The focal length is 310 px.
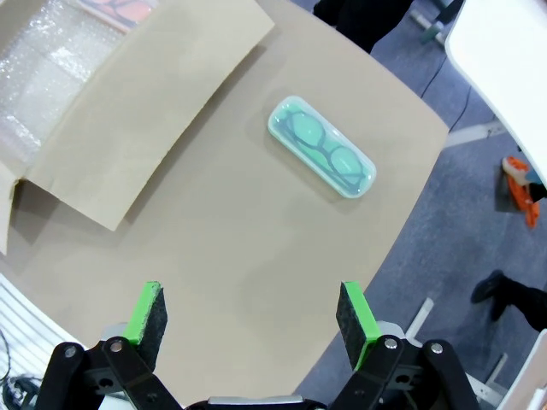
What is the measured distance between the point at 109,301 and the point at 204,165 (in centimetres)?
22.5

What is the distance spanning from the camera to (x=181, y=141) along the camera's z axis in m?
0.381

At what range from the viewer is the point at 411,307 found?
143.9 cm

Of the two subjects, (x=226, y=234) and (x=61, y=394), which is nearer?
(x=61, y=394)

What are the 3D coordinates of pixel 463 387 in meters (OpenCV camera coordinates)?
(0.056, 0.051, 0.068)

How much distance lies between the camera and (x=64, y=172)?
0.921ft

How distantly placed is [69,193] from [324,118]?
0.330 meters

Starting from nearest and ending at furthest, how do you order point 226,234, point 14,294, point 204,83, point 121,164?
point 121,164
point 204,83
point 226,234
point 14,294

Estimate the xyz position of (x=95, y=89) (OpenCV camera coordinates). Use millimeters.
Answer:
(-190, -130, 273)

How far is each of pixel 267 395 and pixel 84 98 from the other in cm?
45.4

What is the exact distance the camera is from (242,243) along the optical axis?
396 mm

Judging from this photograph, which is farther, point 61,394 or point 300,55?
point 300,55

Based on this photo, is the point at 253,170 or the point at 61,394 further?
the point at 253,170

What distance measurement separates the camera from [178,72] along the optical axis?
322mm

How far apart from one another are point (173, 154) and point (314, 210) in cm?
20.0

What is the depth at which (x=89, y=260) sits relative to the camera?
35.9 centimetres

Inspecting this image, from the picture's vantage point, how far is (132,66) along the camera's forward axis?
0.289 meters

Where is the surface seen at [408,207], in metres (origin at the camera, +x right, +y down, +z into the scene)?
(0.203, -0.006, 0.440)

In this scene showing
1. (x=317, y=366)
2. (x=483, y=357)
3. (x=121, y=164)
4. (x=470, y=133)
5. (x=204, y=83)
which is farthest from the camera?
(x=483, y=357)

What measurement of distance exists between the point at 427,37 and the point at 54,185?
6.063 ft

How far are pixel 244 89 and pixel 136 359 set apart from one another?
0.377 meters

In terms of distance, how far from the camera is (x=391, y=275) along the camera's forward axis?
1416 millimetres

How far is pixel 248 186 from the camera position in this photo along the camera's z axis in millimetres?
397
